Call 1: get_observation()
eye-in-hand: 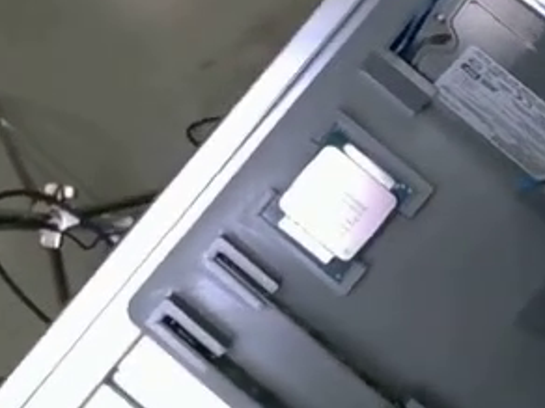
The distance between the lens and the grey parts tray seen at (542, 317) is 32 cm.
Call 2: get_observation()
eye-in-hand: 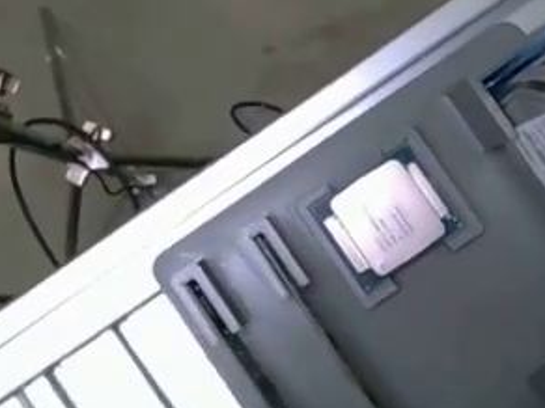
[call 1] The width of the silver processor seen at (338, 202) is 4 cm.
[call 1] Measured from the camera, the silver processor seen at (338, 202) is 33 cm away.
